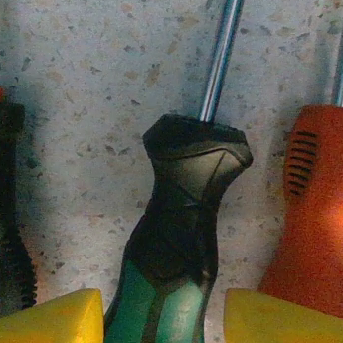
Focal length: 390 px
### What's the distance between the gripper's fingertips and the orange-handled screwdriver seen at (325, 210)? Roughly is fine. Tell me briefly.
My estimate: 2 in.

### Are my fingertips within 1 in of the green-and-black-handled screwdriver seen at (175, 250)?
yes

